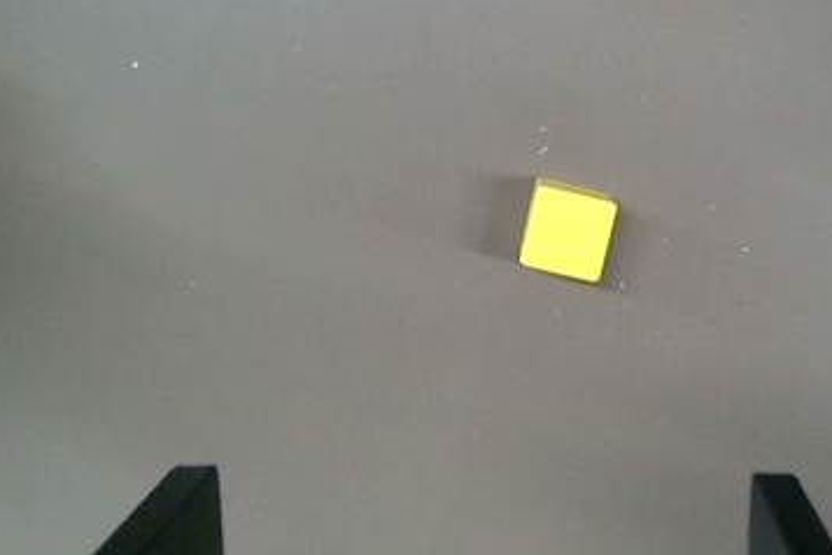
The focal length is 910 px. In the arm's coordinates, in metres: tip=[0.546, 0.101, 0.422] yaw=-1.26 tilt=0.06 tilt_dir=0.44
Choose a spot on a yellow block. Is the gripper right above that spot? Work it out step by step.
Yellow block: at (572, 220)
Where the gripper would land: (534, 228)
Gap right in the picture ≈ 0.023 m
Gap up in the picture ≈ 0.004 m
Picture right, in the arm's axes = (cos(yaw), sin(yaw)) = (cos(-1.26), sin(-1.26)) = (0.306, -0.952)
Picture up, in the arm's axes = (-sin(yaw), cos(yaw)) = (0.952, 0.306)
Move = gap right × picture right + gap up × picture up = 0.023 × (0.306, -0.952) + 0.004 × (0.952, 0.306) = (0.011, -0.021) m
Target = tip + move = (0.546, 0.101) + (0.011, -0.021) = (0.557, 0.080) m
Length of the move = √(0.011² + (-0.021)²) = 0.024 m
Lined up (within 0.02 m)? 0.024 ≥ 0.02, so no
